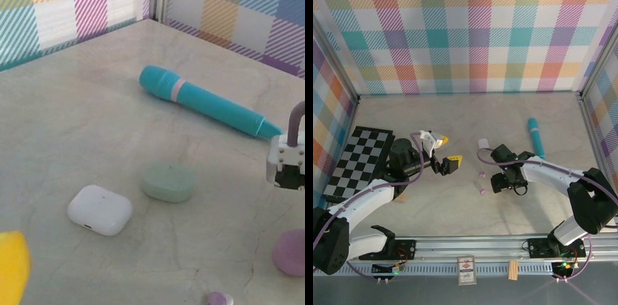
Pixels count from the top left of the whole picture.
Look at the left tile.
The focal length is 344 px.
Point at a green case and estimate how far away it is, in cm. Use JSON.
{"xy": [169, 180], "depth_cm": 37.4}
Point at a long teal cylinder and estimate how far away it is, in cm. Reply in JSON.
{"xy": [205, 99], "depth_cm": 50.7}
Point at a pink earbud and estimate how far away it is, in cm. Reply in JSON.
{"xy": [217, 304], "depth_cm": 28.5}
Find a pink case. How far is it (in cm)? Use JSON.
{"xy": [301, 249], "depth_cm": 33.3}
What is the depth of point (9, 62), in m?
0.577
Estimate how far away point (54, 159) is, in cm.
40.4
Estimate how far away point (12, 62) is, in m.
0.582
